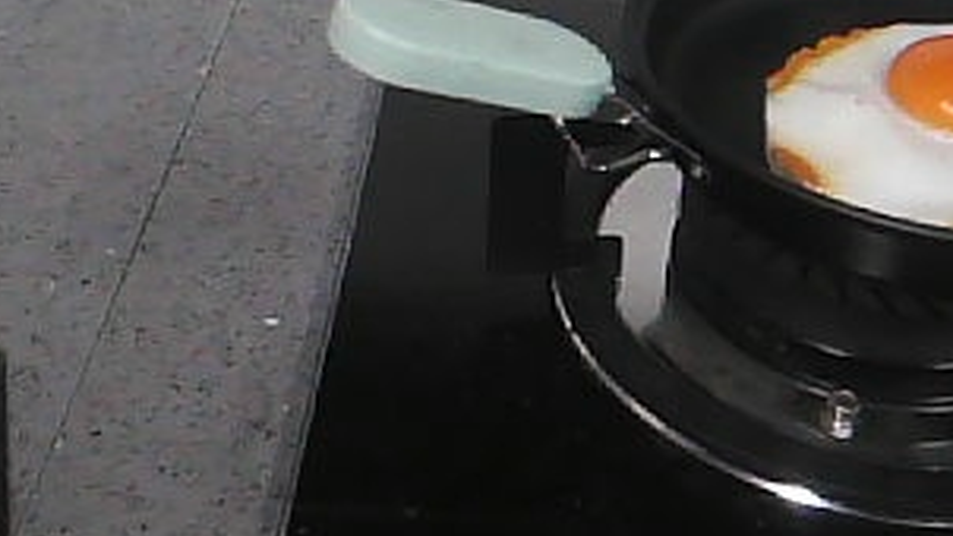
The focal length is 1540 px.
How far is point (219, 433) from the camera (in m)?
0.384
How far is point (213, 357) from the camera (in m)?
0.408
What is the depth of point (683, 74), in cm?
40.6
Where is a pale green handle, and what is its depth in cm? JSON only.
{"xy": [427, 42], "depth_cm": 32.1}
